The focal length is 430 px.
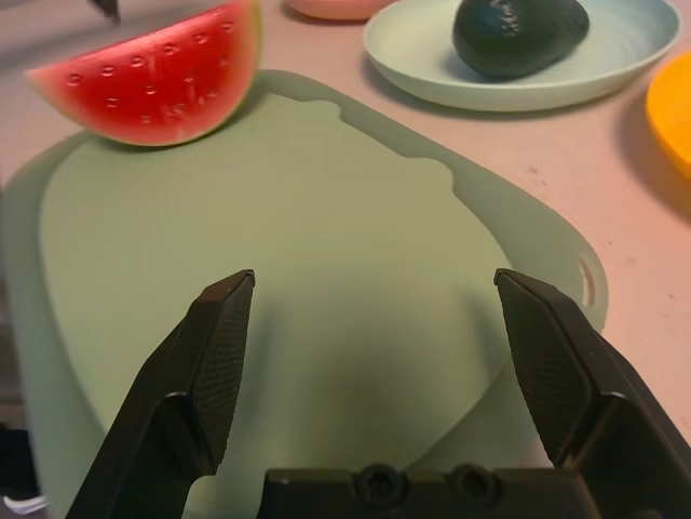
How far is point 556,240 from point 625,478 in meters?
0.104

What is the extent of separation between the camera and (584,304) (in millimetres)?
141

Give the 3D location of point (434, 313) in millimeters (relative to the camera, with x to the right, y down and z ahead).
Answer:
(33, 19, 147)

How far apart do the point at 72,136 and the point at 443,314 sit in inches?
10.17

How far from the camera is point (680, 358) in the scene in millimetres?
126

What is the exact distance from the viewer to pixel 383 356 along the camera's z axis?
0.455 ft

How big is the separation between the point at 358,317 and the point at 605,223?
104mm

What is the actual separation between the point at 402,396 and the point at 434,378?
0.012 meters

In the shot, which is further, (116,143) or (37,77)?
(116,143)

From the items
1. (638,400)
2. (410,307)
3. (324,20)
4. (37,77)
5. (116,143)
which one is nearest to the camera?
(638,400)

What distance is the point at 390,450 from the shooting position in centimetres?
11.9

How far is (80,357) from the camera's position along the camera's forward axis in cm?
15.2

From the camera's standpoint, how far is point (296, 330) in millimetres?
149

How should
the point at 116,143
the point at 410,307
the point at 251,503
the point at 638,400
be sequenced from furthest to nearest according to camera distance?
the point at 116,143
the point at 410,307
the point at 251,503
the point at 638,400

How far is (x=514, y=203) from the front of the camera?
6.99 inches

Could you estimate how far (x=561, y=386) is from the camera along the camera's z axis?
8.7cm

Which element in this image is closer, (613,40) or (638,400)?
(638,400)

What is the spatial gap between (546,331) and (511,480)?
45 millimetres

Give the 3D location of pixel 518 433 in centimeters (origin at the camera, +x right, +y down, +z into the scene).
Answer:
(5.0, 4.9, 11.8)

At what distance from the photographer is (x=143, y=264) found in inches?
7.13

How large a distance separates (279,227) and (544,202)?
11.3 cm

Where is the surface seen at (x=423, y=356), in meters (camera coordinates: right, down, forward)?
(0.027, 0.031, 0.137)

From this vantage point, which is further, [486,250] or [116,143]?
[116,143]
